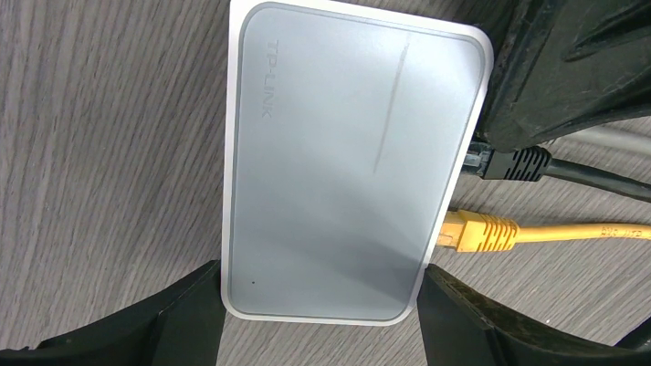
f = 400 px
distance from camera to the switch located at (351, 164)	4.5 inches
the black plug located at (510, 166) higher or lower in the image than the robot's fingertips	higher
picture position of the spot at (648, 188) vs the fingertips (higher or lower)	higher
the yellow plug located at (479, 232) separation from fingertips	2.3 inches
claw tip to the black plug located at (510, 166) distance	3.0 inches
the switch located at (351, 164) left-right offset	0.4 inches to the right
